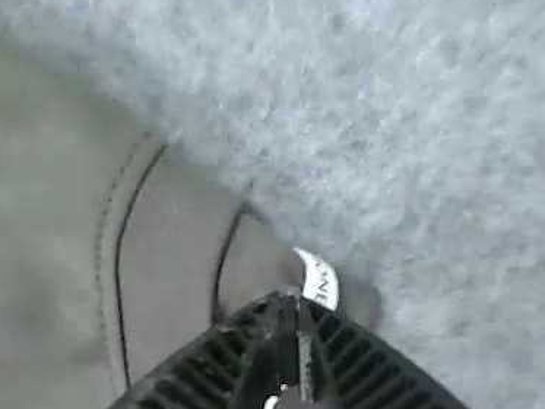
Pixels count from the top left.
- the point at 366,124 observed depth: 15 centimeters
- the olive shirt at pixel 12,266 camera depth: 15 centimeters
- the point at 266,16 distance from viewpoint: 14 centimeters
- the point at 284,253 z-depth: 14 centimeters
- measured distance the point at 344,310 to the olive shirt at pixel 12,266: 7 centimeters
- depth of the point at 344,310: 15 centimeters
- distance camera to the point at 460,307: 16 centimeters
